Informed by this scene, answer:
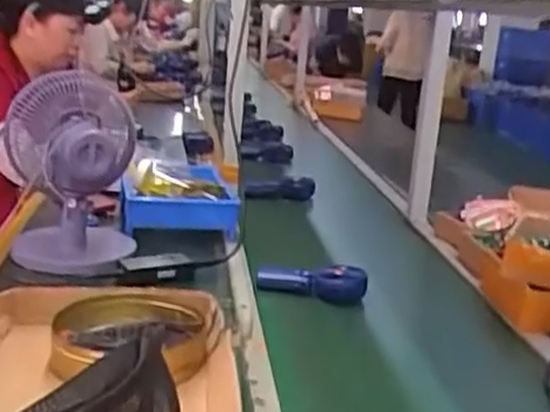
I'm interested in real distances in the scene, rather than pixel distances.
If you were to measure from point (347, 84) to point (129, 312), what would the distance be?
6.846 feet

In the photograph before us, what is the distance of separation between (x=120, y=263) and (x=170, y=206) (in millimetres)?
215

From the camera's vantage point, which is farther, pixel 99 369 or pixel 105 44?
pixel 105 44

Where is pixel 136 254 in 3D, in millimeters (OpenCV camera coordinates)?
(-216, 76, 1199)

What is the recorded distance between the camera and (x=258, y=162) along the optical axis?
6.919 ft

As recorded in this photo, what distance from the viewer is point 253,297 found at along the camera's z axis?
1160mm

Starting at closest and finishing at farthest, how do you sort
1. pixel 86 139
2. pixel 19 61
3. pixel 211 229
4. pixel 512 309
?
pixel 86 139 < pixel 512 309 < pixel 211 229 < pixel 19 61

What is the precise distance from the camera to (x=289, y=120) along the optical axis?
2.81m

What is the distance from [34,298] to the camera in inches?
39.17

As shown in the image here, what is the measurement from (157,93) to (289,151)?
1.07 meters

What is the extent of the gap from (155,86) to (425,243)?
156.3cm

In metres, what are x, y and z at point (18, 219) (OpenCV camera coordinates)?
(-0.561, 0.029, 1.682)

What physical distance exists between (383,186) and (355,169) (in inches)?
10.53

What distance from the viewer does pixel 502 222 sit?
4.918 ft

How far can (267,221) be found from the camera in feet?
5.62

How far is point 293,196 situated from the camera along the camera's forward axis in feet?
5.76

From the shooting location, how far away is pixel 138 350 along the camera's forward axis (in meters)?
0.69

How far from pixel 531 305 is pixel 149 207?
65.7 cm

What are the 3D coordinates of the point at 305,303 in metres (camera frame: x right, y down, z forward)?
(0.048, 0.151, 1.180)

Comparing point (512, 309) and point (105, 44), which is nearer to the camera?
point (512, 309)

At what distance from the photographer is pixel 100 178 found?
1.12m

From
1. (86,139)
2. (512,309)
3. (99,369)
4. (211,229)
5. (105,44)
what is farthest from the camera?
(105,44)

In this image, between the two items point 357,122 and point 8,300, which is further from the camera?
point 357,122
